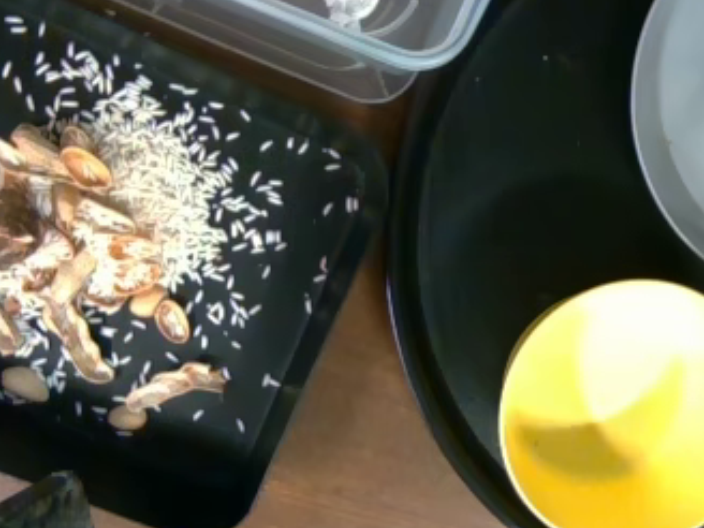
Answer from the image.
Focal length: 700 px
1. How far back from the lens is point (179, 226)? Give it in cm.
around 32.4 cm
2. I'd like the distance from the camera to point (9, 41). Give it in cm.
around 31.7 cm
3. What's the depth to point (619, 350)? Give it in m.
around 0.327 m
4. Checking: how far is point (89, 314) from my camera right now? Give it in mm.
around 329 mm
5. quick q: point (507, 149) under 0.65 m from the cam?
yes
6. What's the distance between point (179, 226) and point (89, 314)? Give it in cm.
around 5.7 cm
